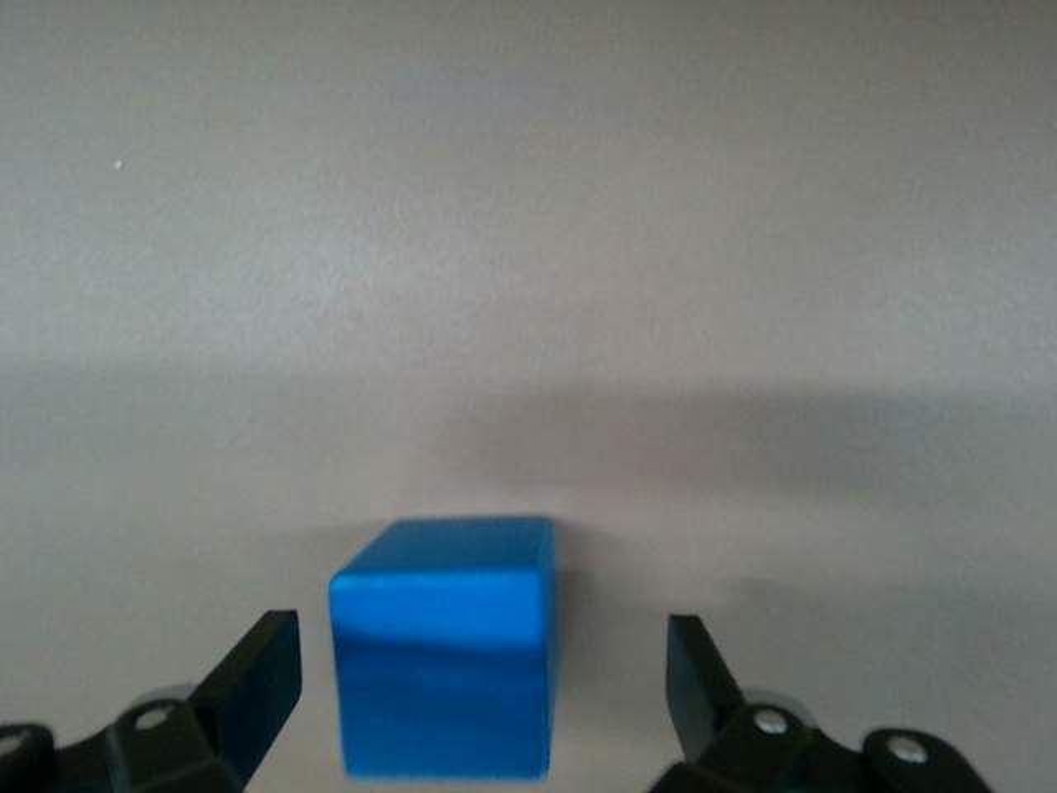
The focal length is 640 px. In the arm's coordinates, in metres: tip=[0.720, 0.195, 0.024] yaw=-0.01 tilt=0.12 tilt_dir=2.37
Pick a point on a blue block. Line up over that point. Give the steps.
Blue block: at (443, 646)
Spot straight below the gripper: (490, 631)
Gap right in the picture ≈ -0.007 m
Gap up in the picture ≈ 0.006 m, after correcting for the viewing angle (in raw pixels, the point is below the landing spot)
Picture right, in the arm's axes = (cos(yaw), sin(yaw)) = (cos(-0.01), sin(-0.01)) = (1.000, -0.010)
Picture up, in the arm's axes = (-sin(yaw), cos(yaw)) = (0.010, 1.000)
Move = gap right · picture right + gap up · picture up = -0.007 · (1.000, -0.010) + 0.006 · (0.010, 1.000) = (-0.007, 0.006) m
New position = tip + move = (0.720, 0.195) + (-0.007, 0.006) = (0.713, 0.201) m
Distance to move = √((-0.007)² + 0.006²) = 0.009 m
Lined up to begin with (within 0.02 m)? 0.009 < 0.02, so yes
